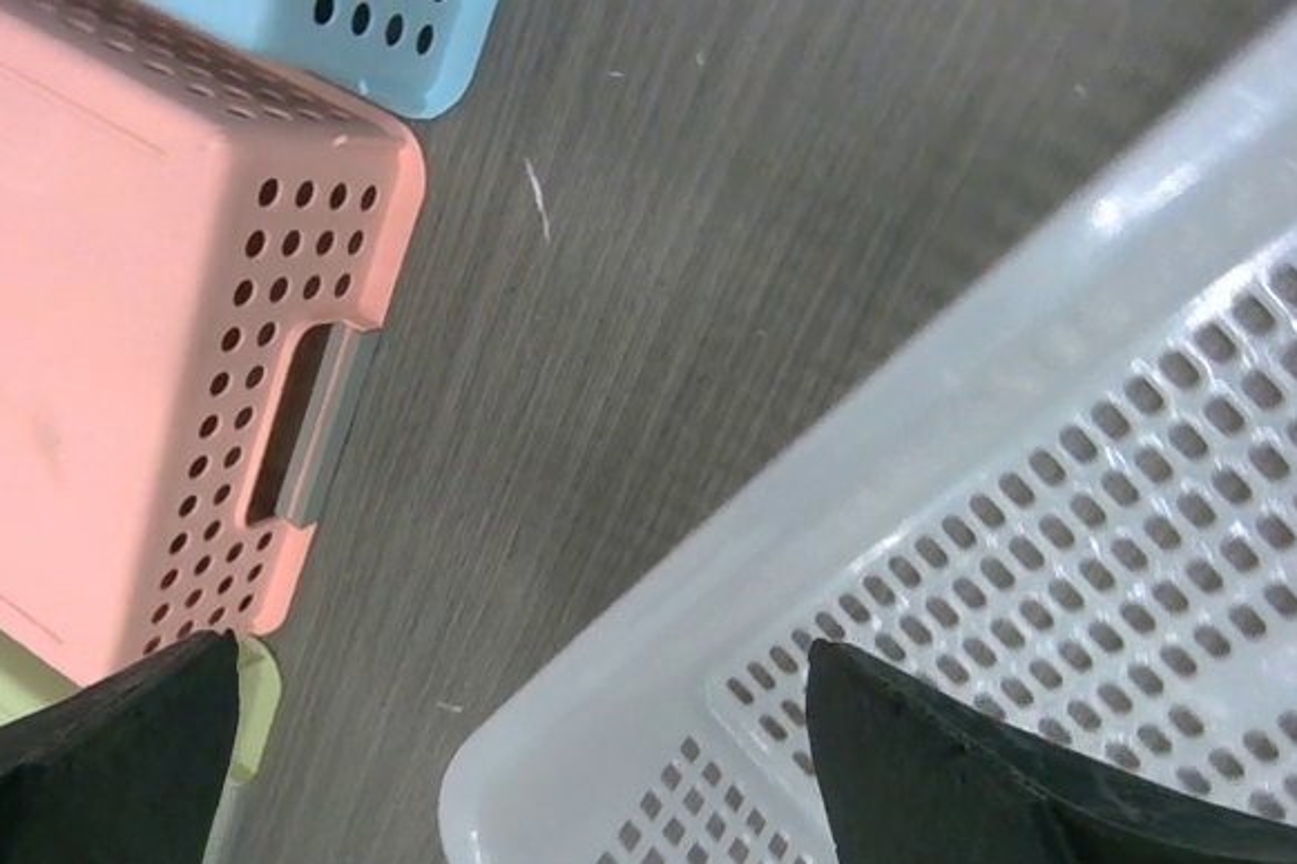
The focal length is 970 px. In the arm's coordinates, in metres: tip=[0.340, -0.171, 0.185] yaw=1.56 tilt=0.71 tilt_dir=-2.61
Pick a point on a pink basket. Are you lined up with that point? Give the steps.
Pink basket: at (1, 233)
Going straight down, the gripper lands at: (750, 459)
Error right in the image ≈ -0.201 m
Error up in the image ≈ 0.068 m
Image right, in the arm's axes = (cos(yaw), sin(yaw)) = (cos(1.56), sin(1.56)) = (0.011, 1.000)
Image up, in the arm's axes = (-sin(yaw), cos(yaw)) = (-1.000, 0.011)
Move = error right × image right + error up × image up = -0.201 × (0.011, 1.000) + 0.068 × (-1.000, 0.011) = (-0.070, -0.200) m
Target = tip + move = (0.340, -0.171) + (-0.070, -0.200) = (0.270, -0.371) m
Distance to move = √((-0.070)² + (-0.200)²) = 0.212 m
Lined up (within 0.02 m)? 0.212 ≥ 0.02, so no
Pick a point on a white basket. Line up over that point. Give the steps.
White basket: at (1123, 512)
Going straight down, the gripper lands at: (750, 459)
Error right in the image ≈ 0.101 m
Error up in the image ≈ -0.006 m
Image right, in the arm's axes = (cos(yaw), sin(yaw)) = (cos(1.56), sin(1.56)) = (0.011, 1.000)
Image up, in the arm's axes = (-sin(yaw), cos(yaw)) = (-1.000, 0.011)
Move = error right × image right + error up × image up = 0.101 × (0.011, 1.000) + (-0.006) × (-1.000, 0.011) = (0.007, 0.101) m
Target = tip + move = (0.340, -0.171) + (0.007, 0.101) = (0.347, -0.070) m
Distance to move = √(0.007² + 0.101²) = 0.101 m
Lined up before moving (within 0.02 m)? 0.101 ≥ 0.02, so no
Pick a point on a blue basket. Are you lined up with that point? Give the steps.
Blue basket: at (394, 48)
Going straight down, the gripper lands at: (750, 459)
Error right in the image ≈ -0.099 m
Error up in the image ≈ 0.117 m
Image right, in the arm's axes = (cos(yaw), sin(yaw)) = (cos(1.56), sin(1.56)) = (0.011, 1.000)
Image up, in the arm's axes = (-sin(yaw), cos(yaw)) = (-1.000, 0.011)
Move = error right × image right + error up × image up = -0.099 × (0.011, 1.000) + 0.117 × (-1.000, 0.011) = (-0.118, -0.098) m
Target = tip + move = (0.340, -0.171) + (-0.118, -0.098) = (0.222, -0.269) m
Distance to move = √((-0.118)² + (-0.098)²) = 0.153 m
Lined up (within 0.02 m)? 0.153 ≥ 0.02, so no
